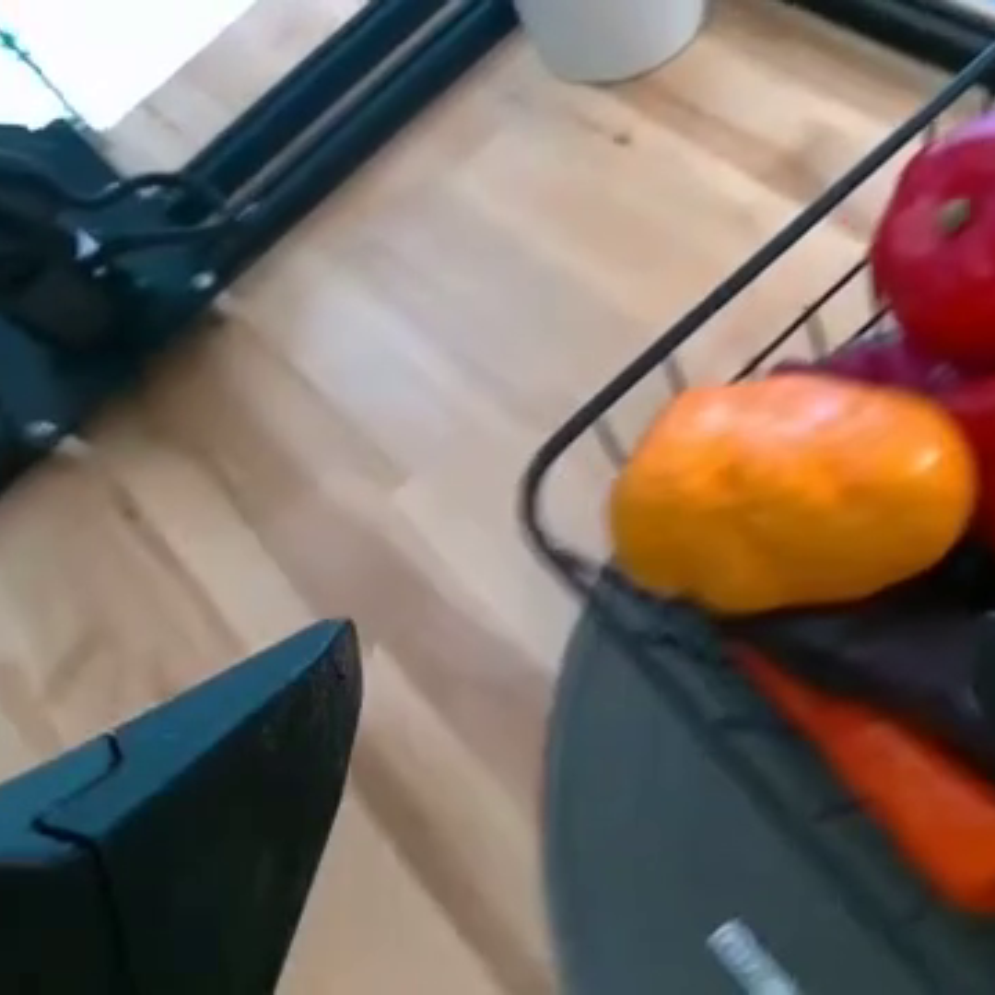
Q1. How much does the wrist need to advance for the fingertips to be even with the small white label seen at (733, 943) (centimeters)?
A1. ~12.7 centimetres

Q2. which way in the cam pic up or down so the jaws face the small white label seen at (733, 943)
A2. Down

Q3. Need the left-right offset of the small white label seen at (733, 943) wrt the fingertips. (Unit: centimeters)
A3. Right: 3.8 centimetres

